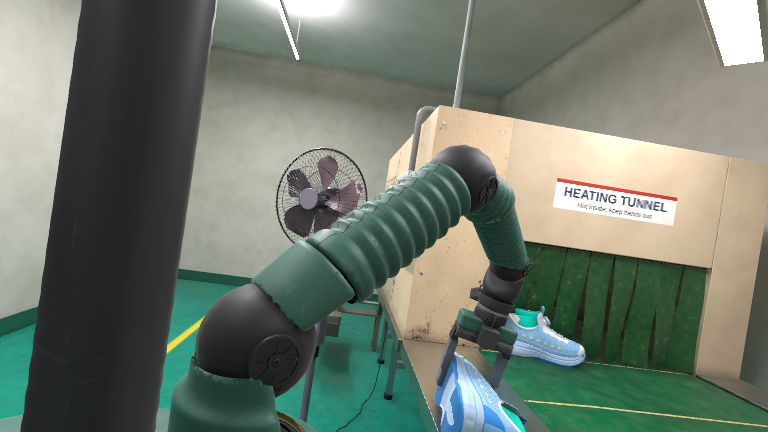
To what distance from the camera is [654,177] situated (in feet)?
3.954

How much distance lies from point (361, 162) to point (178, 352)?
2892mm

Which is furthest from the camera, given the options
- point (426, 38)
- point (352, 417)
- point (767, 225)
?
point (426, 38)

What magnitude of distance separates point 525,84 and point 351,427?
3780 millimetres

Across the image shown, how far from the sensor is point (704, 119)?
1.962 m

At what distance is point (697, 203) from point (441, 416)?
1.090 meters

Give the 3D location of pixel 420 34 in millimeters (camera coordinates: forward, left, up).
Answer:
(3519, -332, 1650)

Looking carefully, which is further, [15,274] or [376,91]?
[376,91]

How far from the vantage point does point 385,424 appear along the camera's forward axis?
7.021 feet

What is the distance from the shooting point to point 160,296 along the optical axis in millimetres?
168

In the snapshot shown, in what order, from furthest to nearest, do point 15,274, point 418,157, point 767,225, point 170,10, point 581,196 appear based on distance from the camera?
1. point 15,274
2. point 767,225
3. point 418,157
4. point 581,196
5. point 170,10

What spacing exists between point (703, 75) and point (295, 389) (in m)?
2.863

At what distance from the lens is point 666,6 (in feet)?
7.663

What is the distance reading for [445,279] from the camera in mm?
1154

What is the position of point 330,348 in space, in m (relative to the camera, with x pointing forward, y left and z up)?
(3.133, 0.433, -1.072)

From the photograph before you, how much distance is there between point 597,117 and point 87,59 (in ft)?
10.694

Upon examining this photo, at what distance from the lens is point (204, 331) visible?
1.098 ft

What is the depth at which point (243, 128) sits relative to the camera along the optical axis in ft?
15.225

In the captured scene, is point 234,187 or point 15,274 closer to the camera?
point 15,274

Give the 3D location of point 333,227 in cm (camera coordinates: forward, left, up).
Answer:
(41.8, 5.5, -1.2)

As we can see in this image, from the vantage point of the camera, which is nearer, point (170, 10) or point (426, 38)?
point (170, 10)

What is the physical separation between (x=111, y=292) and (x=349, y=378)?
2.717 m

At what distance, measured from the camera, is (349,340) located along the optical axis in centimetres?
338.4
